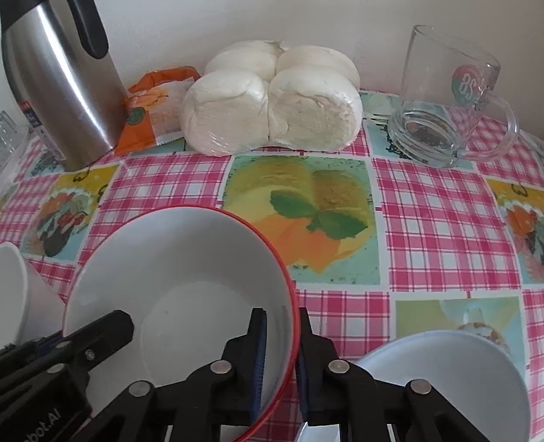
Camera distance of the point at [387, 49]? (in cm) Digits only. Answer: 27.2
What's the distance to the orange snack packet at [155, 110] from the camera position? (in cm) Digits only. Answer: 22.9
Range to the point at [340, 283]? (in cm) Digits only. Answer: 15.8
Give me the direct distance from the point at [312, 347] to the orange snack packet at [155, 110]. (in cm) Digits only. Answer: 24.8
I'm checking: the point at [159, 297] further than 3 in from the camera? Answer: Yes.
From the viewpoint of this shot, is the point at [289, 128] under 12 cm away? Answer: No.
